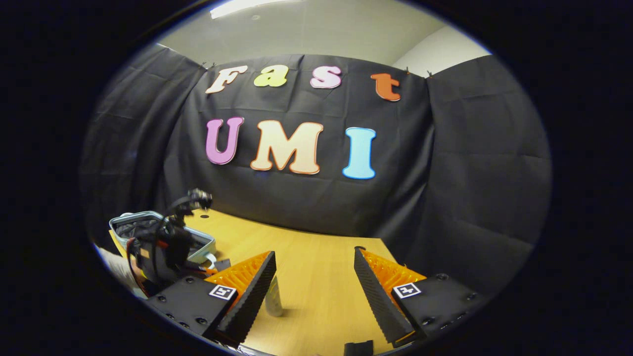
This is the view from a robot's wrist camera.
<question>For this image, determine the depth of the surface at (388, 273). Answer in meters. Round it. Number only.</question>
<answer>0.09</answer>
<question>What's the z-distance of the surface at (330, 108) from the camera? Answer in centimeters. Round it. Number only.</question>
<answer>78</answer>
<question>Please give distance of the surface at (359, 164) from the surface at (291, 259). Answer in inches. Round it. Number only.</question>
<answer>24</answer>
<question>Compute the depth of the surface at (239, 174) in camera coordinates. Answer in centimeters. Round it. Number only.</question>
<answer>80</answer>
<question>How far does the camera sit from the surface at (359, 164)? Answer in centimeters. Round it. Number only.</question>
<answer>79</answer>
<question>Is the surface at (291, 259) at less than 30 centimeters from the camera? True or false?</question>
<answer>False.</answer>
